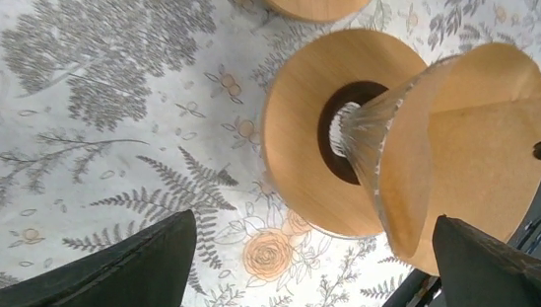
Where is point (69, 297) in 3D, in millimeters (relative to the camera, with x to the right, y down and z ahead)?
(-36, 26, 81)

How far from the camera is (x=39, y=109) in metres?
0.286

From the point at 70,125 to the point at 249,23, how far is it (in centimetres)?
14.1

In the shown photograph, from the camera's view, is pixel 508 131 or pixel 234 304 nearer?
pixel 508 131

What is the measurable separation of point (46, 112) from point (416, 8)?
293 millimetres

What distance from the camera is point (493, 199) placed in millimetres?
207

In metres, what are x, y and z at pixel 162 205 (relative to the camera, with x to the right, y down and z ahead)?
(-0.075, 0.037, 0.309)

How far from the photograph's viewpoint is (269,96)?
0.230 meters

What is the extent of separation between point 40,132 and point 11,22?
0.068 meters

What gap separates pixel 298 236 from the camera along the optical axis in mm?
338

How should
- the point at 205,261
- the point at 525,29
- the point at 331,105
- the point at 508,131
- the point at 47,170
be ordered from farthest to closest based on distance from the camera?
the point at 525,29 → the point at 205,261 → the point at 47,170 → the point at 331,105 → the point at 508,131

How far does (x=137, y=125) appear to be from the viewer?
30.2cm

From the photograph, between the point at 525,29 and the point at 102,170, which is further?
the point at 525,29

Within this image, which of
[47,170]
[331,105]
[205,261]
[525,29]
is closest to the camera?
[331,105]

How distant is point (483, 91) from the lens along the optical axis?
19.6cm

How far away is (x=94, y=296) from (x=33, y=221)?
0.761ft

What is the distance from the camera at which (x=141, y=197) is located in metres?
0.305

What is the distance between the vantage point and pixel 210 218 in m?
0.318

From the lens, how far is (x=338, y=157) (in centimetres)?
24.0

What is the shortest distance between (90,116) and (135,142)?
32 millimetres

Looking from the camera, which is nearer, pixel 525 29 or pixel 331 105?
pixel 331 105

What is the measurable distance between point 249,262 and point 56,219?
0.441ft

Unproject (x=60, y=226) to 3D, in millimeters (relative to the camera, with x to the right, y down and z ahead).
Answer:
(-136, 48, 292)
